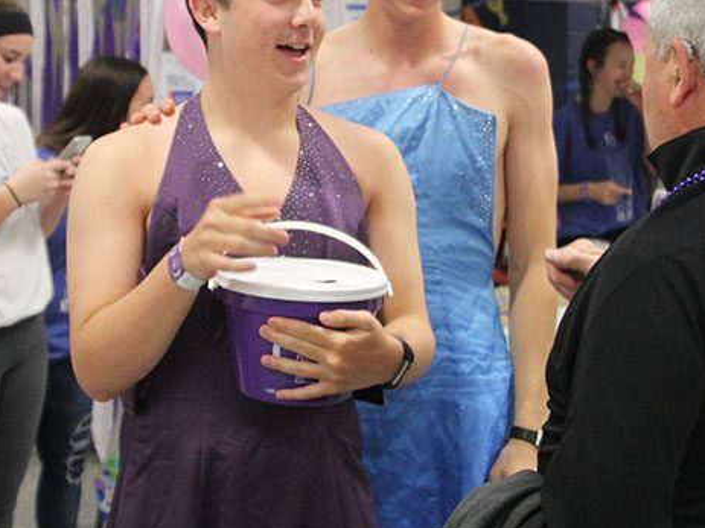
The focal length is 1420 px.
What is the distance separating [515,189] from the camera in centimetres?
226

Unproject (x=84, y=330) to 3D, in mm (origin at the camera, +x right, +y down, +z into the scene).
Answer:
(-315, 79, 1666)

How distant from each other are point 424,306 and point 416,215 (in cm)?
29

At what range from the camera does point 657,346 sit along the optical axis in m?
1.33

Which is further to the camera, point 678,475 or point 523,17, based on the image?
point 523,17

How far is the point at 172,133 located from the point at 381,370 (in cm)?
41

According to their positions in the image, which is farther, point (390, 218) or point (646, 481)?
point (390, 218)

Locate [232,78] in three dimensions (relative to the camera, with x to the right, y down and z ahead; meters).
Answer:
(-0.15, -0.24, 1.79)

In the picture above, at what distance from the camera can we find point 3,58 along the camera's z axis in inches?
133

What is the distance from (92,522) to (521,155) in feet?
10.2

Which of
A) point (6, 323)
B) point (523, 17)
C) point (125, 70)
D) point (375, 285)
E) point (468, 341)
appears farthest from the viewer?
point (523, 17)

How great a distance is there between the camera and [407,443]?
2.11 m

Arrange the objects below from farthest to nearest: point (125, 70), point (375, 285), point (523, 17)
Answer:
point (523, 17) > point (125, 70) > point (375, 285)

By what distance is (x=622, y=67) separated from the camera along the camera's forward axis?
592 cm

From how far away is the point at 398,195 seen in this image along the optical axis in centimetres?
187

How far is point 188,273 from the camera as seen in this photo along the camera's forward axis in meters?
1.54

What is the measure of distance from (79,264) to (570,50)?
28.1 ft

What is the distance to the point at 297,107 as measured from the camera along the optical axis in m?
1.88

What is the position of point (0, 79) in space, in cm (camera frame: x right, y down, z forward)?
(-85, -44, 339)

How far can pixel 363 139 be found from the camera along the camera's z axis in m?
1.88

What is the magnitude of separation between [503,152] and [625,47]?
387 centimetres

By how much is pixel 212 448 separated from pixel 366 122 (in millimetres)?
672

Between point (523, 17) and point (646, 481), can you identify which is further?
point (523, 17)
